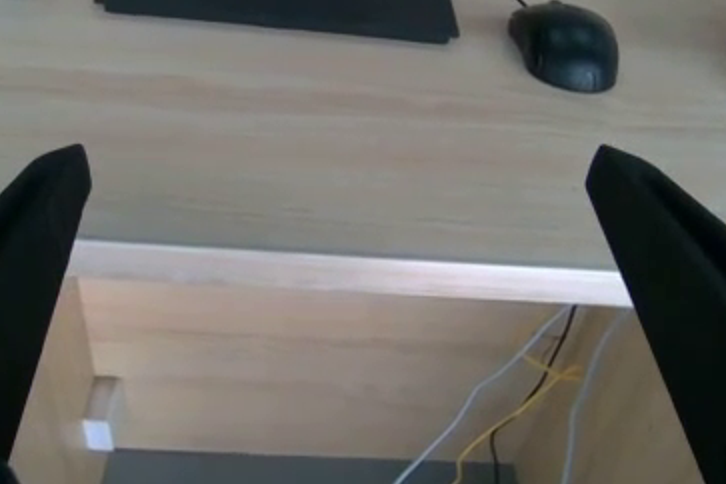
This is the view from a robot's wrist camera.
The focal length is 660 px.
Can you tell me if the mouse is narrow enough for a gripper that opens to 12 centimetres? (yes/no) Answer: Yes.
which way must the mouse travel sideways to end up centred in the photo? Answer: left
